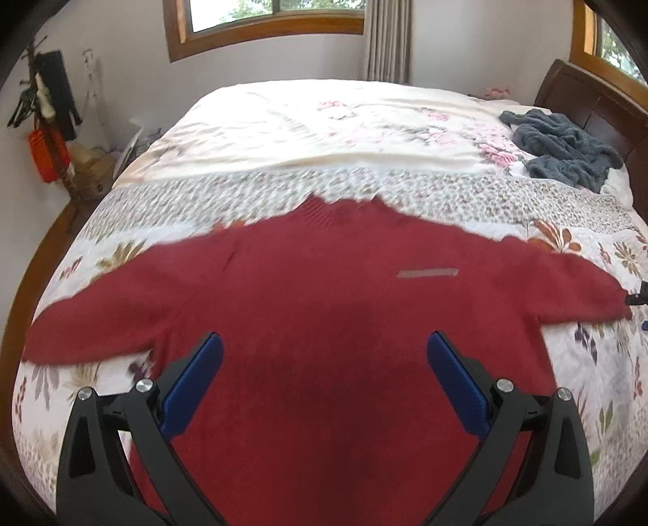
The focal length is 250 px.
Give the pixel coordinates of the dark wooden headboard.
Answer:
(587, 96)

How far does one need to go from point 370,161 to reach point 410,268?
0.30 m

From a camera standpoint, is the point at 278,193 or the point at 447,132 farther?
the point at 447,132

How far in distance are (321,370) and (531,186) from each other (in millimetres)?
632

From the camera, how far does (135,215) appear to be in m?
0.40

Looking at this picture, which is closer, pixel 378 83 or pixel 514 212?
pixel 514 212

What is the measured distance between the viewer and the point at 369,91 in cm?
88.4

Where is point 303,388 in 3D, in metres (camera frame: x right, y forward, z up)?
(-0.020, 0.210, -0.112)

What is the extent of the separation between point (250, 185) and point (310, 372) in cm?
37.0

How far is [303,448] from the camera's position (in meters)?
0.17

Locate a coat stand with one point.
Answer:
(44,121)

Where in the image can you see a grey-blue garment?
(563, 150)

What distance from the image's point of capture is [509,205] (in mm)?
399

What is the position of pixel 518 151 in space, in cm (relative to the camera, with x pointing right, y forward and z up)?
(63.6, 57.2, 38.1)

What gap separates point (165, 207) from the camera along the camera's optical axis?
0.40m

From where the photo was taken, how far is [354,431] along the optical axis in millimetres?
183

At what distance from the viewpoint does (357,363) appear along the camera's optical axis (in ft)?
0.74

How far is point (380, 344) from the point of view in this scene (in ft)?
0.79

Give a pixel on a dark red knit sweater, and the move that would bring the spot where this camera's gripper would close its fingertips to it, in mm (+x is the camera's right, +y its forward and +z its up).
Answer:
(325,291), offset (0, 151, 6)

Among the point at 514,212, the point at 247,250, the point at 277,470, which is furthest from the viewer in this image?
the point at 514,212

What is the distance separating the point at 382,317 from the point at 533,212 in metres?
0.43
